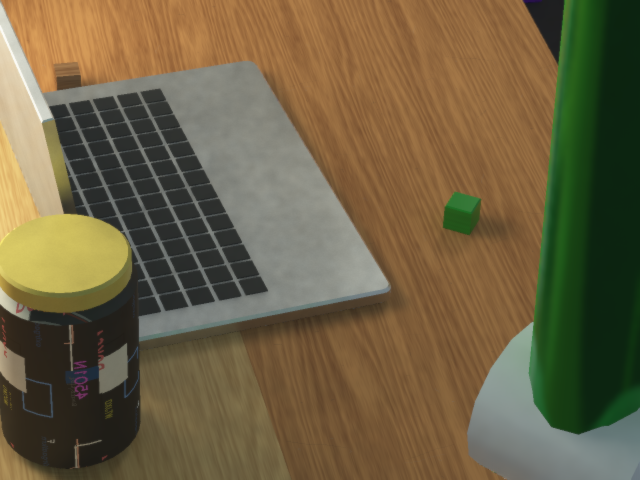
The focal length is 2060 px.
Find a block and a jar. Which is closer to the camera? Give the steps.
Block: pixel (461, 213), depth ≈ 148.1 cm
Jar: pixel (68, 341), depth ≈ 121.0 cm
Compare the depths: 121.0 < 148.1
Closer: jar
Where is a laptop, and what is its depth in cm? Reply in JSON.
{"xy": [192, 194], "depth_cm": 149.5}
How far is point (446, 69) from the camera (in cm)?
166.7
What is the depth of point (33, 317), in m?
1.204
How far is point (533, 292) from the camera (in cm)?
144.0
